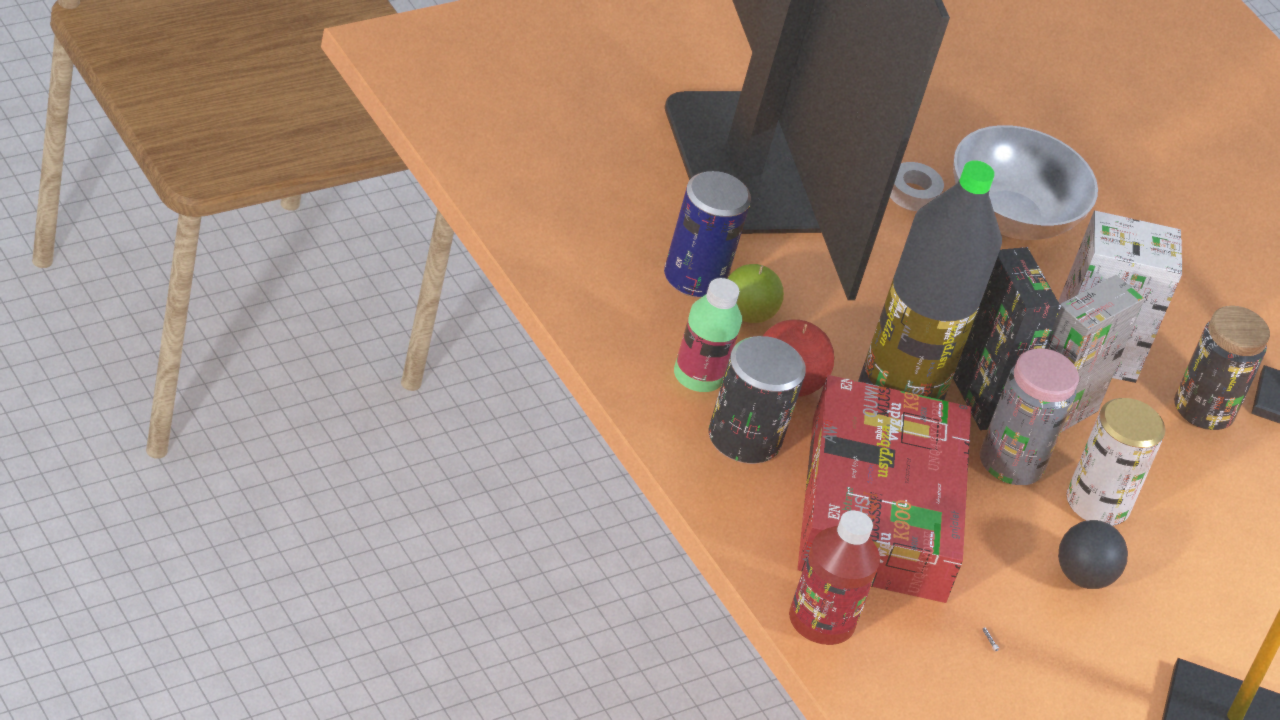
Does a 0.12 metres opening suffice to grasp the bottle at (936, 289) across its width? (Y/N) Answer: Y
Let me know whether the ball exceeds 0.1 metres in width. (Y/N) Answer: N
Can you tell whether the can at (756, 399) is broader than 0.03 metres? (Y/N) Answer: Y
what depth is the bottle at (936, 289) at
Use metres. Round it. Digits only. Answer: 3.2
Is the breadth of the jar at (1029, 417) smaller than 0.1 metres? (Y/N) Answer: Y
